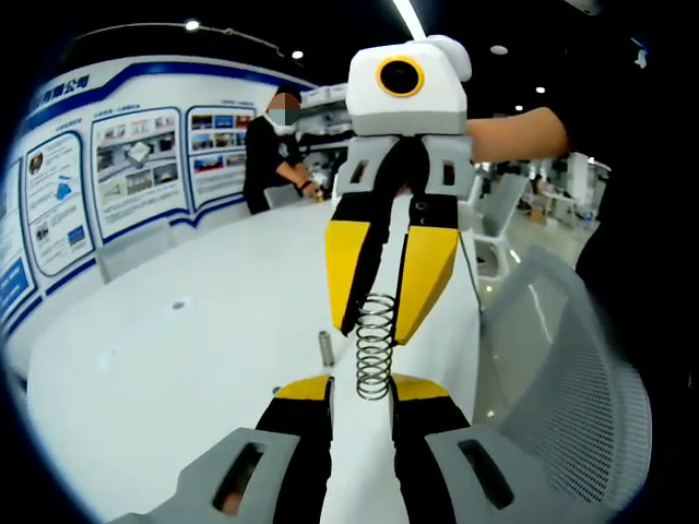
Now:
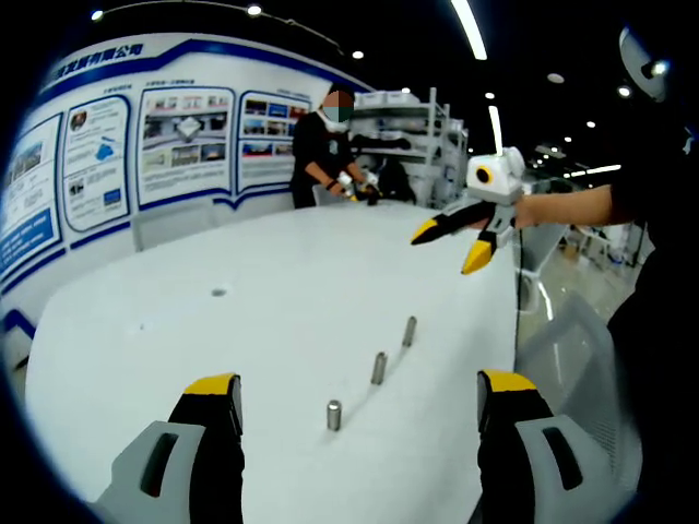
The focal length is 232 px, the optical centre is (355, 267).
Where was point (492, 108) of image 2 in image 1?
hidden
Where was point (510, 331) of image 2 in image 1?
[472, 296]
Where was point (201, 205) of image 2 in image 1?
[160, 229]
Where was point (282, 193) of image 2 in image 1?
[238, 204]
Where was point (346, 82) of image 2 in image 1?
[289, 83]
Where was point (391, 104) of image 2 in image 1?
[334, 98]
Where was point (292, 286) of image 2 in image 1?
[244, 289]
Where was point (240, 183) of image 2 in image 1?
[196, 200]
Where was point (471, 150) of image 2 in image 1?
hidden
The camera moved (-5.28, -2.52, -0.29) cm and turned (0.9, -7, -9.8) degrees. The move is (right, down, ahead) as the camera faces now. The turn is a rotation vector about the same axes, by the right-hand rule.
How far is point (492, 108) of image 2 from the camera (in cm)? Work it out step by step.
In image 1: hidden, so can't triangulate
Depth by eye ~ 314.9 cm
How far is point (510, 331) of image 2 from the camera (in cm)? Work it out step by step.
In image 1: (472, 296)
Lens distortion: too large to triangulate
Depth by eye ~ 40.0 cm
